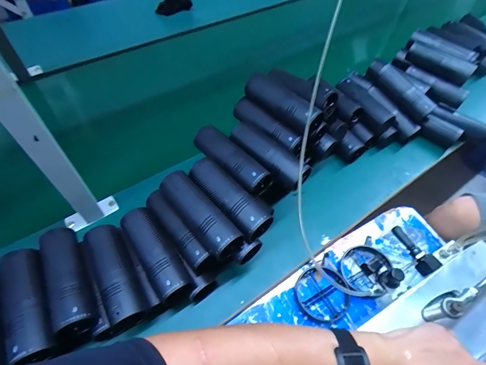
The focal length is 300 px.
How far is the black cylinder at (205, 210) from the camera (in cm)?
48.2
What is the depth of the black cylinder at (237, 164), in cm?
54.2
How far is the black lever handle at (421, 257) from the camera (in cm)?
50.8
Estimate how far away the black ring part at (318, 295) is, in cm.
55.3
